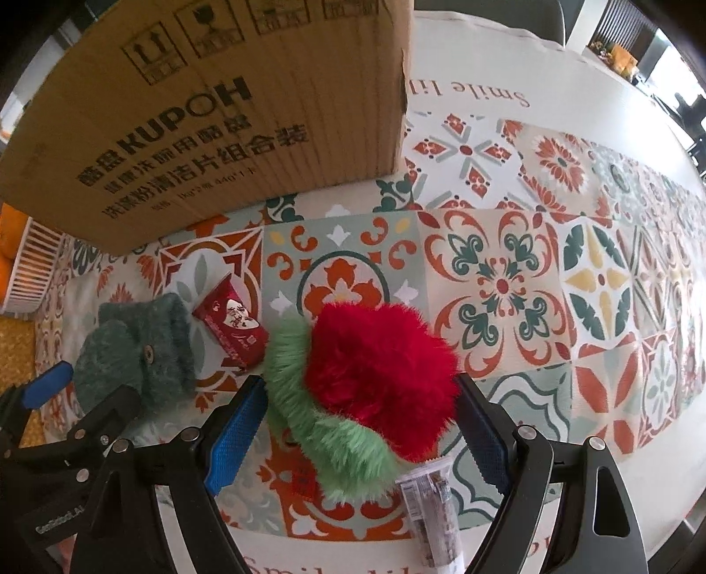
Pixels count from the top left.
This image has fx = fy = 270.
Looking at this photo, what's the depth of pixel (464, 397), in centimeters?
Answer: About 9.5 cm
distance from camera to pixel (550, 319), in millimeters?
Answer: About 135 mm
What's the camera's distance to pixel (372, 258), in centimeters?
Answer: About 14.9 cm
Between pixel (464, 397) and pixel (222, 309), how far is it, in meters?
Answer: About 0.123 m
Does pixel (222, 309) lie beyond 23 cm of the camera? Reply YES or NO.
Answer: NO
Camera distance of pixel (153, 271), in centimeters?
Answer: About 16.0 cm
